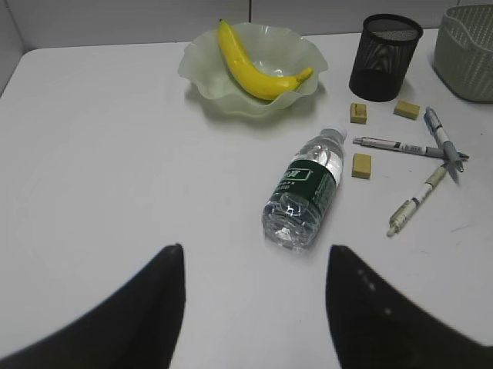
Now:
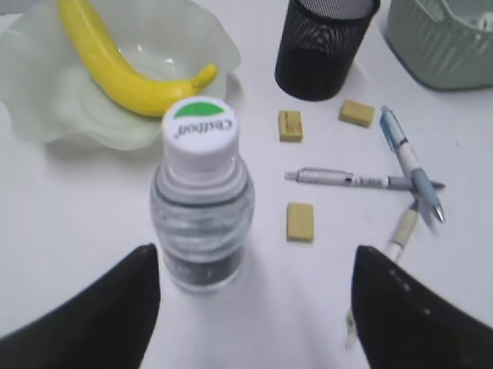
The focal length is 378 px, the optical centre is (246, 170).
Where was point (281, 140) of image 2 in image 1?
[351, 121]
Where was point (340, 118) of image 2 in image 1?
[394, 113]
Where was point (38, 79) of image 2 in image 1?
[201, 74]
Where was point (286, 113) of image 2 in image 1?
[355, 104]
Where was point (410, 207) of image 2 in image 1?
[441, 166]
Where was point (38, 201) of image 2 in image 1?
[201, 138]
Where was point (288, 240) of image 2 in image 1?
[353, 176]
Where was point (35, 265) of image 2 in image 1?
[200, 168]
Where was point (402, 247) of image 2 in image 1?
[432, 187]
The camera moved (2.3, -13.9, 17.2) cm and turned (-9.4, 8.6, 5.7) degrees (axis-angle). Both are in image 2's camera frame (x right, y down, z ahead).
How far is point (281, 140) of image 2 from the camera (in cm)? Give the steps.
Match in image 1: (351, 121)
Lens distortion: small
Without the rotation = (351, 121) rotated by (9.4, -8.6, -5.7) degrees = (286, 51)
Parallax in y = 51 − 140 = -89 px
Pixels from centre = 51 − 170 = -119 px
Depth = (focal length × move down − pixels from centre × move ahead) / parallax = (378 × (-13.9) − (-119) × 17.2) / (-89) = (-5254.2 − (-2046.8)) / (-89) = -3207.4 / (-89) = 36.0 cm
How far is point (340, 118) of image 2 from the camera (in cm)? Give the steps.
Match in image 1: (394, 113)
Lens distortion: small
Without the rotation = (394, 113) rotated by (9.4, -8.6, -5.7) degrees = (327, 40)
Parallax in y = 40 − 118 = -78 px
Pixels from centre = 40 − 170 = -130 px
Depth = (focal length × move down − pixels from centre × move ahead) / parallax = (378 × (-13.9) − (-130) × 17.2) / (-78) = (-5254.2 − (-2236)) / (-78) = -3018.2 / (-78) = 38.7 cm
